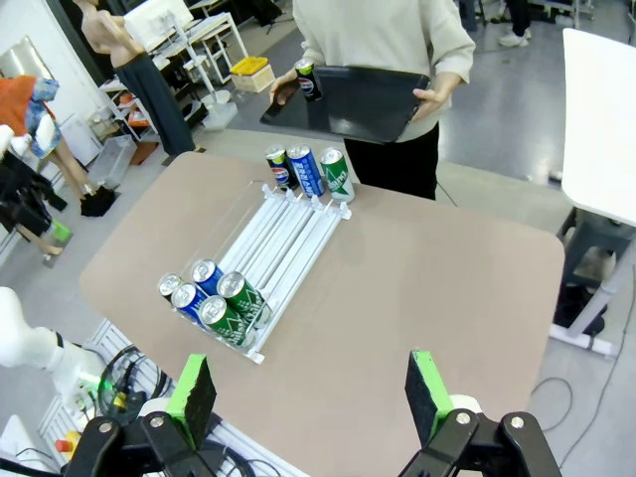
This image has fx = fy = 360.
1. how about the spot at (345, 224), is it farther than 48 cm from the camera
yes
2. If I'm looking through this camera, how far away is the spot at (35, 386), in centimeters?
I'd say 191.5 cm.
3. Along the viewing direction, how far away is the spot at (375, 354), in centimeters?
I'd estimate 59.8 cm.
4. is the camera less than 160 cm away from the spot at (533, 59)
no
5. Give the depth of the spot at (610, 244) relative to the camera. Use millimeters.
Depth: 1080 mm.
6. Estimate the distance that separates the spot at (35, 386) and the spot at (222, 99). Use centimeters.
I'd say 296.7 cm.
